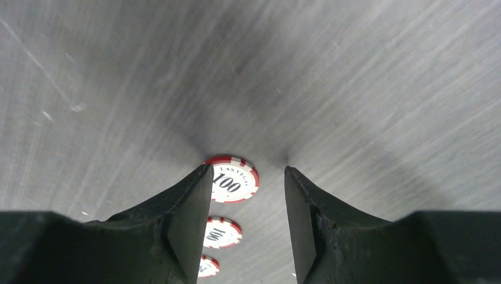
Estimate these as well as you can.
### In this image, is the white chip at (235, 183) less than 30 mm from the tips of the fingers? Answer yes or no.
Yes

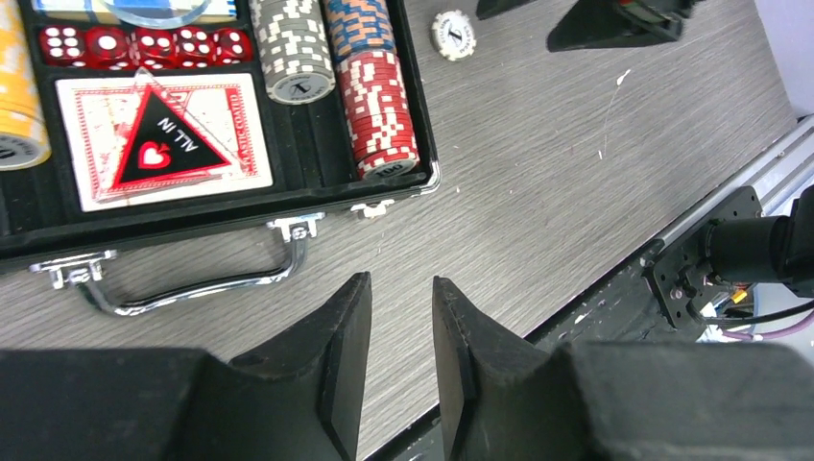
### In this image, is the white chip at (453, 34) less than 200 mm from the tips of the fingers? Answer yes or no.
No

